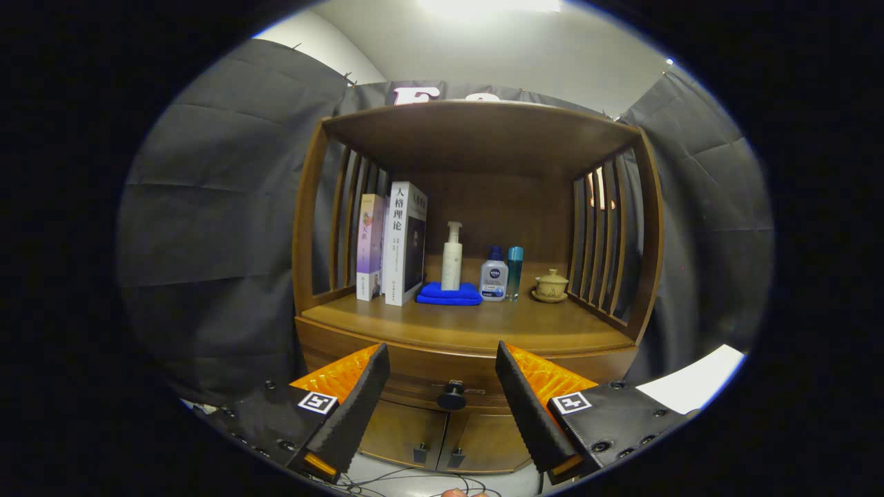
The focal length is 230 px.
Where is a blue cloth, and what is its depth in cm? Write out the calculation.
Position in the image: (434, 295)
Endpoints: (419, 293), (479, 294)
Apparent size = sqrt((479 - 419)**2 + (294 - 293)**2) = 60 px
Real size ~ 12.2 cm
Distance from the camera = focal length * real size / apparent size = 230 * 12.2 / 60 = 46.8 cm
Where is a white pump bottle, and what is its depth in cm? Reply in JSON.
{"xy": [452, 250], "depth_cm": 50.3}
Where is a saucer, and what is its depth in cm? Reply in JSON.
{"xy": [541, 297], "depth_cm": 47.4}
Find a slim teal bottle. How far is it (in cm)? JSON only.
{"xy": [514, 256], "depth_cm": 49.1}
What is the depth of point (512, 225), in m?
0.58
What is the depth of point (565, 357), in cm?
23.7
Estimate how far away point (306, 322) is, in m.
0.29
